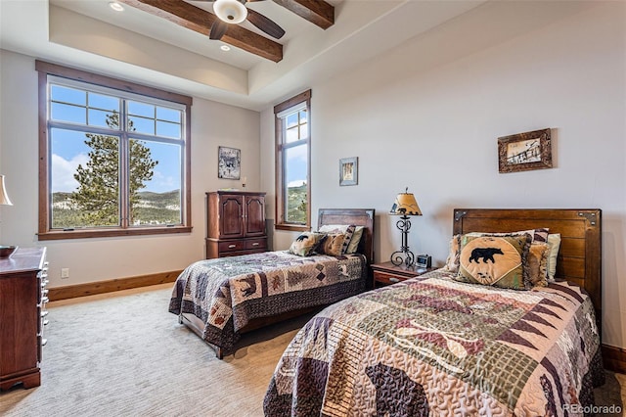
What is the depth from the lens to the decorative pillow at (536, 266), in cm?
215.4
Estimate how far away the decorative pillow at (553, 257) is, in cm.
229.6
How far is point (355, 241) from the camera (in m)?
3.801
